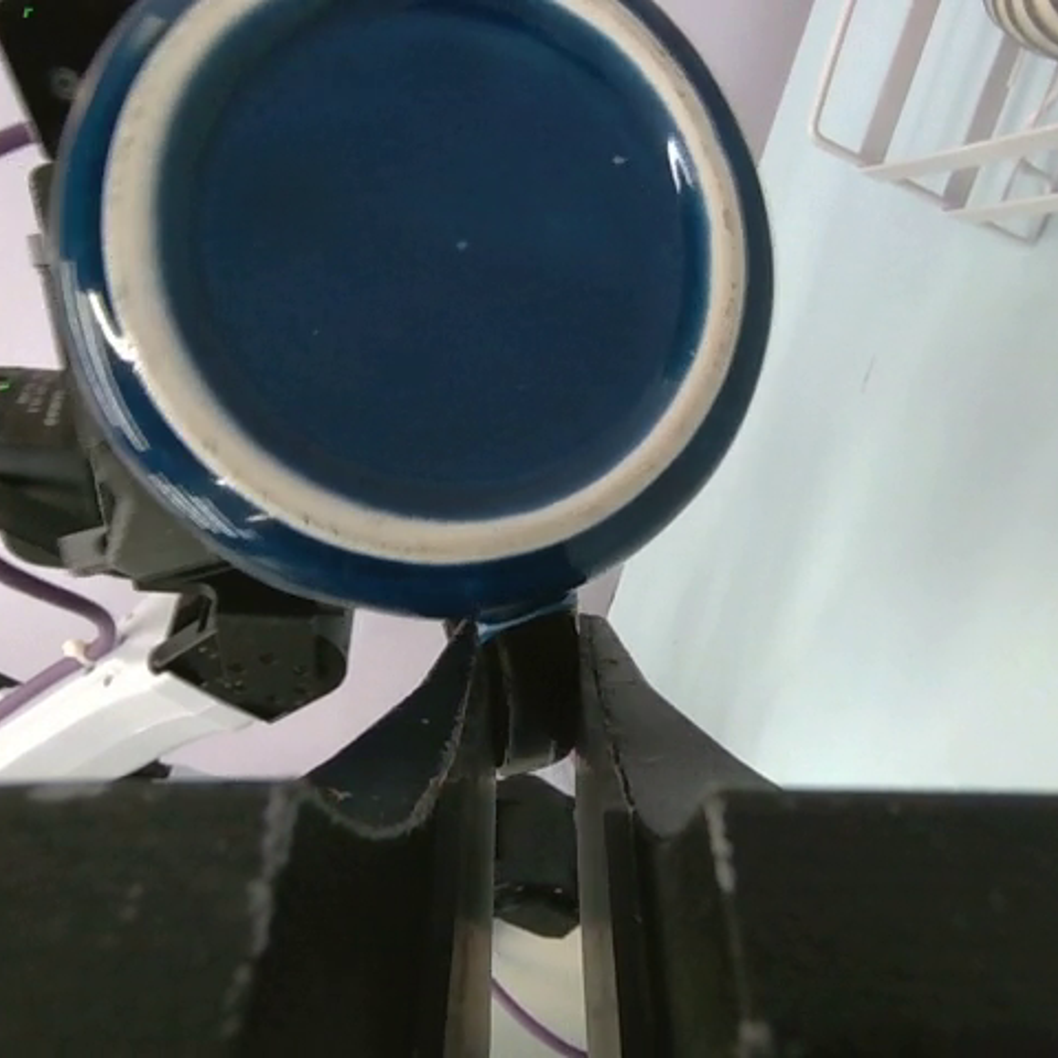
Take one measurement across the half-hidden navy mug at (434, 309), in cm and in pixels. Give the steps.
Real size ≈ 8.7 cm
Endpoints: (67, 309), (770, 309)
Apparent size = 770 - 67 = 703 px
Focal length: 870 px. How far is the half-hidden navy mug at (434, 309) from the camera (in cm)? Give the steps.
Distance = focal length × real size / apparent size = 870 × 8.7 / 703 = 10.8 cm
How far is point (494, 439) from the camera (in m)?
0.108
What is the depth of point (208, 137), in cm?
10.5
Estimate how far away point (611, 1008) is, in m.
0.071
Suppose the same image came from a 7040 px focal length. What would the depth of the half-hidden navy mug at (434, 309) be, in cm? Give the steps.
Distance = focal length × real size / apparent size = 7040 × 8.7 / 703 = 87.1 cm
